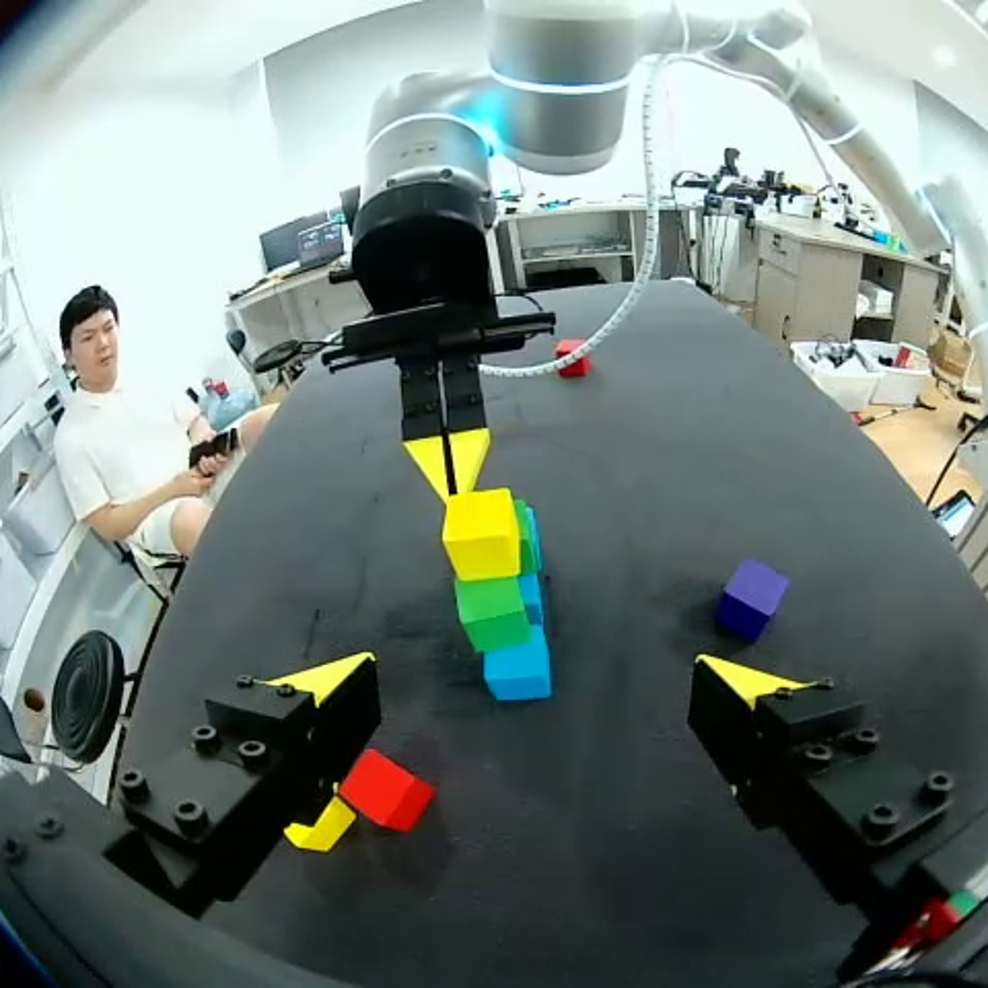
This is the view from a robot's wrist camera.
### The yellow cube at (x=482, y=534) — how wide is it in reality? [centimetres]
Approximately 3.3 centimetres.

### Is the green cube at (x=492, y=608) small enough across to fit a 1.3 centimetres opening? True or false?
False.

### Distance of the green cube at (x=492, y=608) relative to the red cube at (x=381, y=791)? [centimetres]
Approximately 10.6 centimetres.

